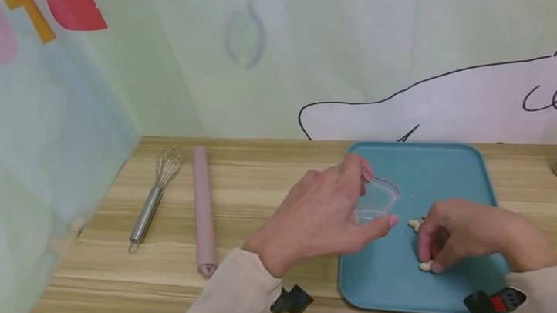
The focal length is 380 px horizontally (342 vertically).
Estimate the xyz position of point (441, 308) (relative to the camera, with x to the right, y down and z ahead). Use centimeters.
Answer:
(19.8, 20.4, 46.1)

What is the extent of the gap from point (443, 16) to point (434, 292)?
391 millimetres

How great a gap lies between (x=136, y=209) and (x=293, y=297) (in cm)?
34.7

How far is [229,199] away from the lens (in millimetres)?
614

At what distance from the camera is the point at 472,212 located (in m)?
0.413

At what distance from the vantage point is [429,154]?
0.605m

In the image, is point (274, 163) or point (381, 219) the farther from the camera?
point (274, 163)

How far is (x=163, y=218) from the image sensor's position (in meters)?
0.617

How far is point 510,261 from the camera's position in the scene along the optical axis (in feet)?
1.266

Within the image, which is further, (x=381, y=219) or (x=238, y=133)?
(x=238, y=133)

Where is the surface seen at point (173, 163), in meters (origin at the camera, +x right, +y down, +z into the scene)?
(-0.181, 0.012, 0.671)

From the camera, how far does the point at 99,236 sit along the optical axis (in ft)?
1.943

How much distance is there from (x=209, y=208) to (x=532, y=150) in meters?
0.533

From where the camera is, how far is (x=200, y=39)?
21.75 inches

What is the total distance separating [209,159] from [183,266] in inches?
8.52

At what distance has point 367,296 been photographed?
0.475 m

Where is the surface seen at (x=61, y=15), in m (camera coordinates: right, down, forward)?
(-0.308, -0.222, 0.540)

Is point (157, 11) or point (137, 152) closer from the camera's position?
point (157, 11)

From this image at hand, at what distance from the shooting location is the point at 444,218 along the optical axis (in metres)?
0.448

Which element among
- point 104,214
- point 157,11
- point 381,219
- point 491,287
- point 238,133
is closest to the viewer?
point 381,219

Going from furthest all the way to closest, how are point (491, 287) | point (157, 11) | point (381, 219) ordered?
1. point (157, 11)
2. point (491, 287)
3. point (381, 219)

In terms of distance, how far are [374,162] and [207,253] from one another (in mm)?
294

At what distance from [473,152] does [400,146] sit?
0.115m
